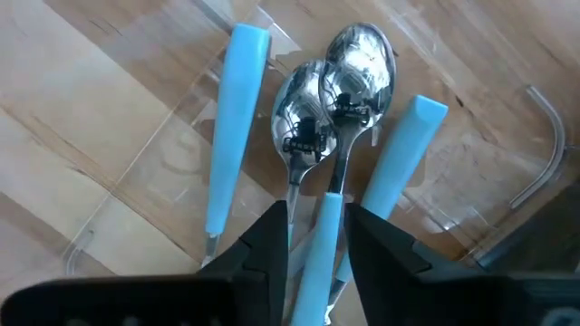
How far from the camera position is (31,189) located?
5.58 inches

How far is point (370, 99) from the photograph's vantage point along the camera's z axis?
11.5 centimetres

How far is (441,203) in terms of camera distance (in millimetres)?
139

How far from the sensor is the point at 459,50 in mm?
120

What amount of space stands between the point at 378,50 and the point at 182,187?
0.106 m

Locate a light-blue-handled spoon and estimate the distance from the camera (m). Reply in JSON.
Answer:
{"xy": [349, 100], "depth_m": 0.115}

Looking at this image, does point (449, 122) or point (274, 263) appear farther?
point (449, 122)

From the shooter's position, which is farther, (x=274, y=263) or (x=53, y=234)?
(x=53, y=234)

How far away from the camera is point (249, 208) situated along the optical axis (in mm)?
142

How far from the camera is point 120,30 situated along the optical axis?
0.121 meters

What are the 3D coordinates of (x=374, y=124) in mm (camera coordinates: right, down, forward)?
(32, -15, 120)

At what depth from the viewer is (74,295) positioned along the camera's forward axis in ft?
0.109

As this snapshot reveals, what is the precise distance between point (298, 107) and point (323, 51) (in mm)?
27

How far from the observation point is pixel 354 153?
135 millimetres

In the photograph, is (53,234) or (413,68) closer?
(413,68)

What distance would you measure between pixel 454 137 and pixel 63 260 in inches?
8.03

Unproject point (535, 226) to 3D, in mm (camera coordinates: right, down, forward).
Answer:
(116, 32, 141)

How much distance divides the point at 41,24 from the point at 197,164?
86 millimetres
